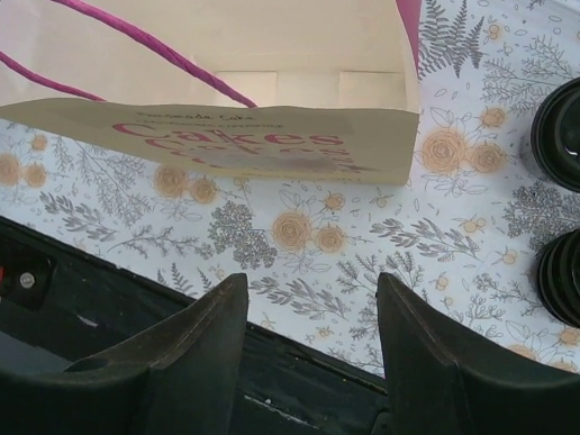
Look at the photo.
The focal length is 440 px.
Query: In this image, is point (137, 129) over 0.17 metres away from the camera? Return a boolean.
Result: true
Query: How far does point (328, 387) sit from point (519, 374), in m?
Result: around 0.425 metres
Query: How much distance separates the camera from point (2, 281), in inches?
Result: around 21.5 inches
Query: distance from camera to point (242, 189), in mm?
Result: around 476 millimetres
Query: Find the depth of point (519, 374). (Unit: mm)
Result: around 64 millimetres
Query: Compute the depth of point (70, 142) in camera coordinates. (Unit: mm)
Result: around 526 millimetres
